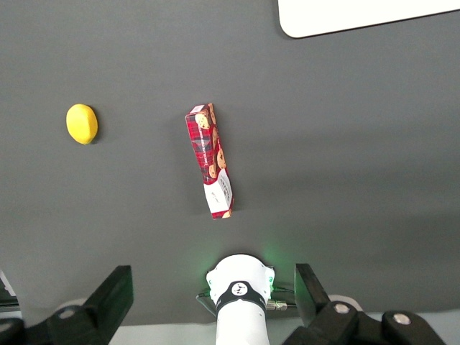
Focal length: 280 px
Sorting the image centre and the yellow ball by x ascending, which comes first, the object or the centre?
the object

If you pull the yellow ball toward the centre of the photo, on which side of it are you, right or left?
right

